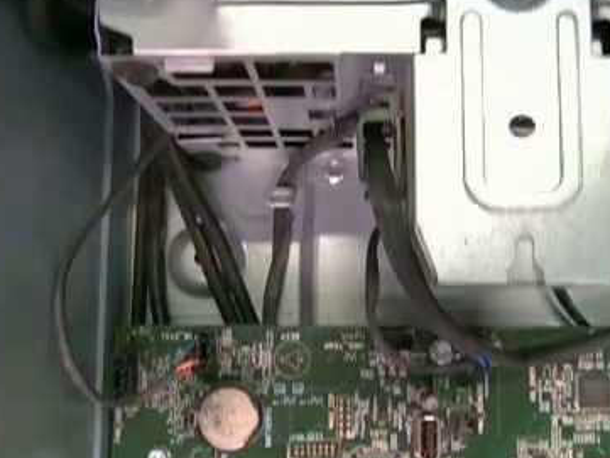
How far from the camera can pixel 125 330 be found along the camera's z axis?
23.1 cm

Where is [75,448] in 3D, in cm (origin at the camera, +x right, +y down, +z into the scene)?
(-6.9, 6.7, 20.4)

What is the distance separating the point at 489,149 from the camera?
148 millimetres

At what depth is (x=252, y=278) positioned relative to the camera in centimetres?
24.7

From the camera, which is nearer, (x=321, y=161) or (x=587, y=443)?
(x=587, y=443)

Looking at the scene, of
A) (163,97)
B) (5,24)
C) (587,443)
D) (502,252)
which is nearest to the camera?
(502,252)

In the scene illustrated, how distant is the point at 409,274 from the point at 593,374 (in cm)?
10.2

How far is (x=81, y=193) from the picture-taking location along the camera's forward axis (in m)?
0.212

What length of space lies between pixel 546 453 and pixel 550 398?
0.019 m

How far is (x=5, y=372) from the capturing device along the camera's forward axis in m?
0.167

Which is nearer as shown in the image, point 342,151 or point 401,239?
point 401,239

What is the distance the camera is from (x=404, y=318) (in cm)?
23.3

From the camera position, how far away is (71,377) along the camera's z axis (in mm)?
193

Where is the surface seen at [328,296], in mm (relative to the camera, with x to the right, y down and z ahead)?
(9, 25, 242)

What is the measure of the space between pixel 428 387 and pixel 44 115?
0.467ft

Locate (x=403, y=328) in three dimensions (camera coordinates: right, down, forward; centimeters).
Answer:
(3.3, 3.4, 22.5)

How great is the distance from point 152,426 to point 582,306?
155mm

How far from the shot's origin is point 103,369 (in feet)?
0.728

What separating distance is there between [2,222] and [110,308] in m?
0.070

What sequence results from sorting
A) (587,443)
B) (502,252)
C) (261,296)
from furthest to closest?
(261,296) → (587,443) → (502,252)

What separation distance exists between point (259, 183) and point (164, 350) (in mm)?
70

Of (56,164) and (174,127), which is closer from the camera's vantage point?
(56,164)

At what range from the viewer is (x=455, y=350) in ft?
0.728
